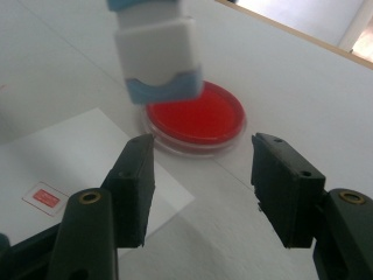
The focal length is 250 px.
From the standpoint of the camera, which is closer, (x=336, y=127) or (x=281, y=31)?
(x=336, y=127)

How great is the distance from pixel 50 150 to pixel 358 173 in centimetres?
21.6

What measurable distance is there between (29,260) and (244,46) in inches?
12.68

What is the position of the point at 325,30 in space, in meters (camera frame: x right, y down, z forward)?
(0.793, -0.628, 1.448)

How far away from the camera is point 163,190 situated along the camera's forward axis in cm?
15.0

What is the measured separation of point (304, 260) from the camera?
0.440 ft

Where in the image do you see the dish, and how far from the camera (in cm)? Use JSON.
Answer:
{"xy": [197, 119], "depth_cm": 18.3}

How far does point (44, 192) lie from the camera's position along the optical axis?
0.447 ft

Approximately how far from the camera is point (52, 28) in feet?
0.899

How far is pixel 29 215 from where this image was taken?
0.413 ft

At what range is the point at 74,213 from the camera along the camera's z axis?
5.9 centimetres

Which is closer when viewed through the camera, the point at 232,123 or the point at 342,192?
the point at 342,192

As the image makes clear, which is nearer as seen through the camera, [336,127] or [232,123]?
[232,123]

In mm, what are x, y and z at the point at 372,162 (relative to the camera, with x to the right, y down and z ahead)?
(146, 18, 200)

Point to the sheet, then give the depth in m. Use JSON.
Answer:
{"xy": [22, 175], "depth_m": 0.142}

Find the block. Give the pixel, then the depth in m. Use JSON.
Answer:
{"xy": [160, 53], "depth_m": 0.077}

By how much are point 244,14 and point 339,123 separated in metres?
0.265

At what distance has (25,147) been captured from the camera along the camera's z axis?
0.155 m

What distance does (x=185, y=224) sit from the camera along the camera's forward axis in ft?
0.450

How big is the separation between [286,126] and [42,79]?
0.682 ft
